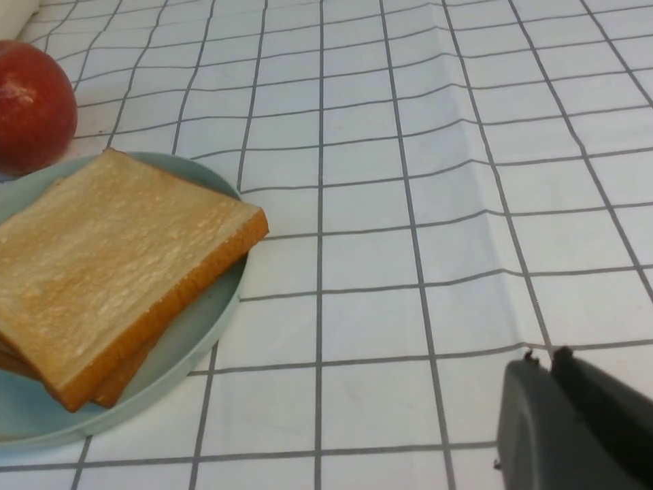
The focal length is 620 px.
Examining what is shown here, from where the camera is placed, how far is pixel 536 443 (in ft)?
0.28

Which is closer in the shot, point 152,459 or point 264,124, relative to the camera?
point 152,459

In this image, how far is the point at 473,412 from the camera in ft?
0.78

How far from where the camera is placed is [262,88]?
432 mm

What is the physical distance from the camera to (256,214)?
0.922 ft

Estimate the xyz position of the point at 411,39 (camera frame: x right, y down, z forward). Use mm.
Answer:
(60, -146, 446)

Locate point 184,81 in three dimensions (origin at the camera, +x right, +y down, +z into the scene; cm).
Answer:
(-10.4, -12.0, 45.1)

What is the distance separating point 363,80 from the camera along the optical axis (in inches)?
16.45

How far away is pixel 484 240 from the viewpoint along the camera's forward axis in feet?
0.98

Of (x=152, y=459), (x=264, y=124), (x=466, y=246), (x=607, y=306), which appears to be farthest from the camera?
(x=264, y=124)

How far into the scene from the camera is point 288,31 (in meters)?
0.48

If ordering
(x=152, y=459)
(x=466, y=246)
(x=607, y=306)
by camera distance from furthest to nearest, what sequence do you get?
(x=466, y=246)
(x=607, y=306)
(x=152, y=459)

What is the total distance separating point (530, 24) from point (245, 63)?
20.3 cm

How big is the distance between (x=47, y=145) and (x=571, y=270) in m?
0.30

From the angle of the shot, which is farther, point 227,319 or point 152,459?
point 227,319

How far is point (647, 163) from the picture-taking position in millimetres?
322

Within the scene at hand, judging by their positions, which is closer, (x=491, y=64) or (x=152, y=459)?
(x=152, y=459)

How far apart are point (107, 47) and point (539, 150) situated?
358 millimetres

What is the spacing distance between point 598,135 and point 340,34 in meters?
0.21

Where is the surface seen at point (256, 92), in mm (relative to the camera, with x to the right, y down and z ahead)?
(-49, -106, 428)

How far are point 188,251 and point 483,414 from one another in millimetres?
139

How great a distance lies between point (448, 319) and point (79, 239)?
0.17 metres

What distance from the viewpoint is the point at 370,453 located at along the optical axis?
0.23m
